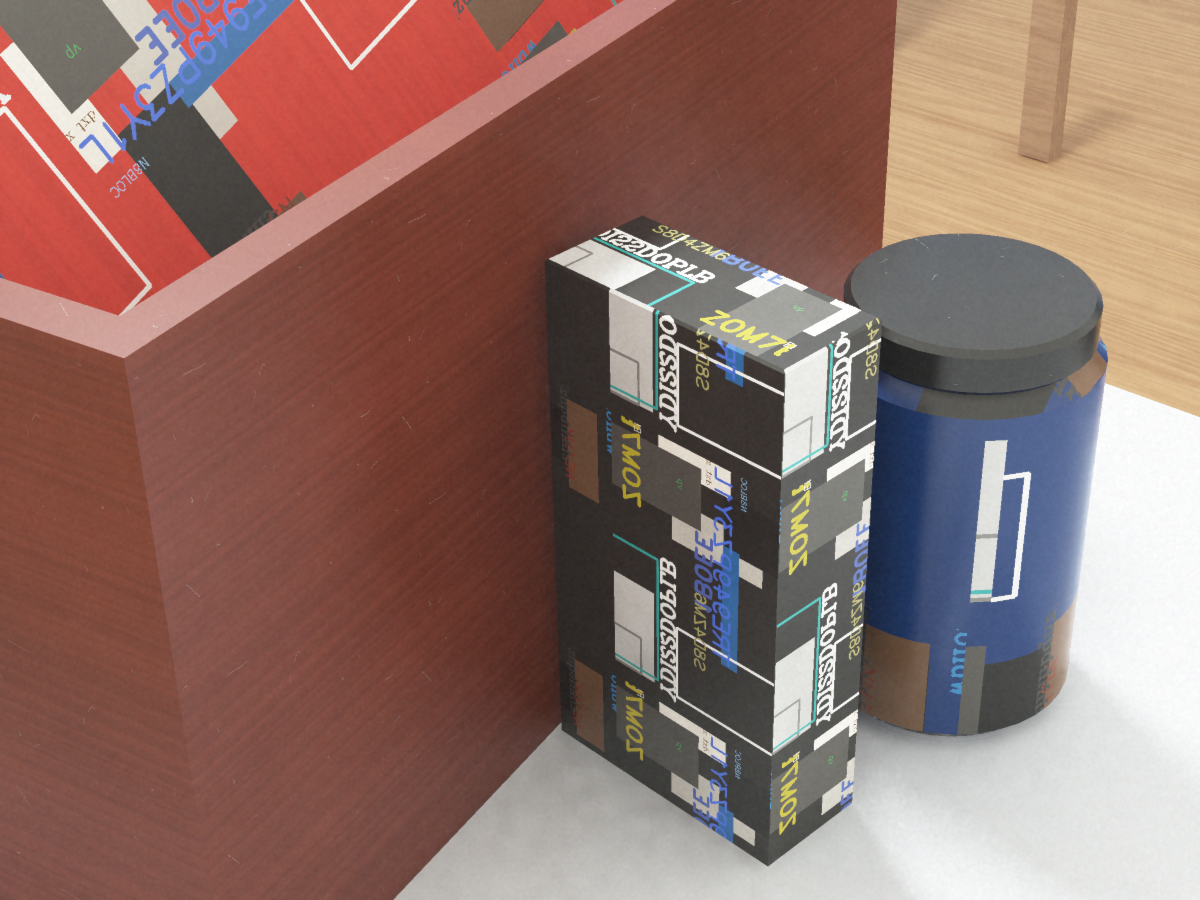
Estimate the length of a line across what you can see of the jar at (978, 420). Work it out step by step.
Physical size ≈ 15.6 cm
Endpoints: (972, 234), (990, 731)
Size in pixels = sqrt((990 - 972)^2 + (731 - 234)^2) = 497 px
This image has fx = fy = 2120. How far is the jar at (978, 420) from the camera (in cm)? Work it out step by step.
Depth = focal length * physical size / size in pixels = 2120 * 15.6 / 497 = 66.5 cm
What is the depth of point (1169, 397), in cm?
219.6
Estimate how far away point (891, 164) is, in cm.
267.8
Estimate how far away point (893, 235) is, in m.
2.514
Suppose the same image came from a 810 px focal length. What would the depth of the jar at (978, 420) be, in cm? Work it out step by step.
Depth = focal length * physical size / size in pixels = 810 * 15.6 / 497 = 25.4 cm
